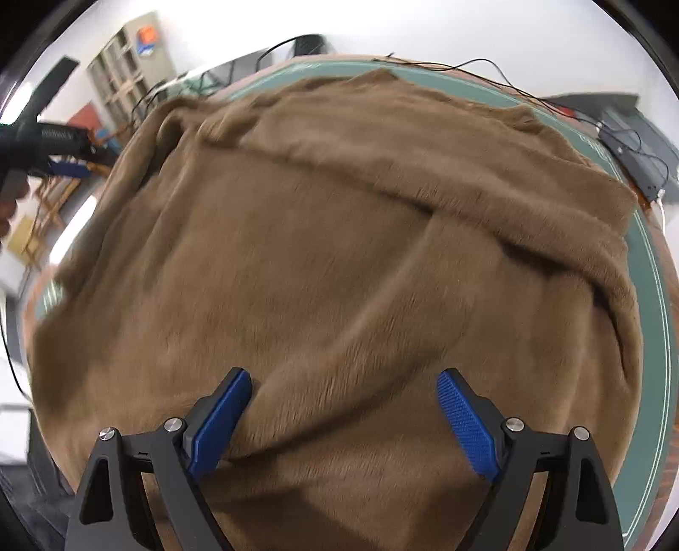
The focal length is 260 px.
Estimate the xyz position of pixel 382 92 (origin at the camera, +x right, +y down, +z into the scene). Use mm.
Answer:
(53, -272, 266)

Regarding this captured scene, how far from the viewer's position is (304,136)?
0.22 m

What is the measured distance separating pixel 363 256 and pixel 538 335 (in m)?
0.12

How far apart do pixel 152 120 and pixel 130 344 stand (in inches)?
12.54

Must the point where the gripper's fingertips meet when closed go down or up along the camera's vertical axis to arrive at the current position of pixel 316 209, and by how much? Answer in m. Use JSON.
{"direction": "up", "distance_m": 0.096}

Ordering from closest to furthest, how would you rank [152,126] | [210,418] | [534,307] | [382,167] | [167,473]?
[167,473] → [210,418] → [534,307] → [382,167] → [152,126]

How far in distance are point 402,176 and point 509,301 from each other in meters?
0.11

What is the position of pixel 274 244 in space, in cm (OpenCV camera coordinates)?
(-4.1, -3.3, 15.7)

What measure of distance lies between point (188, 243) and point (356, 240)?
11.9 cm

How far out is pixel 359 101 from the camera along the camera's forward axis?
0.826 feet

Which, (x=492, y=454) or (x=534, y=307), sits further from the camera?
(x=534, y=307)

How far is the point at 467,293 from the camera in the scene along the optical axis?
0.13 metres

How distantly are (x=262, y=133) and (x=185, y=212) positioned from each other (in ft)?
0.39

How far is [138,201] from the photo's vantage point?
0.20m

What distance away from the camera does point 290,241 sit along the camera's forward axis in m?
0.16

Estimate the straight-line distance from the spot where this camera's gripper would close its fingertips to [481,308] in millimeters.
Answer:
82

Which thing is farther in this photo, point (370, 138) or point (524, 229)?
point (370, 138)

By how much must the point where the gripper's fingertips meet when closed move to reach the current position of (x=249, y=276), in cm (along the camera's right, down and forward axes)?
(-5.5, -4.9, 1.7)

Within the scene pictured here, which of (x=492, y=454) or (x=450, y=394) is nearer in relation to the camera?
(x=492, y=454)

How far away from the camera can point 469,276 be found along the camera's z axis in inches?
5.36

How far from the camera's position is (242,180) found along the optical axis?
19.1cm

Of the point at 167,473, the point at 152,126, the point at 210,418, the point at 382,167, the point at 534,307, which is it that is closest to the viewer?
the point at 167,473

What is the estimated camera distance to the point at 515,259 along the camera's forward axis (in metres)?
0.14

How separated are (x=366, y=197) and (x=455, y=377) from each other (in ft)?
0.42

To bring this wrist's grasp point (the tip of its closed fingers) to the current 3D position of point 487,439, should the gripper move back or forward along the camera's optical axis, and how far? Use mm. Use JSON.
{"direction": "back", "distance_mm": 66}

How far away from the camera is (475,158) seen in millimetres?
185

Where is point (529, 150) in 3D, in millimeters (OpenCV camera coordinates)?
(200, -157, 193)
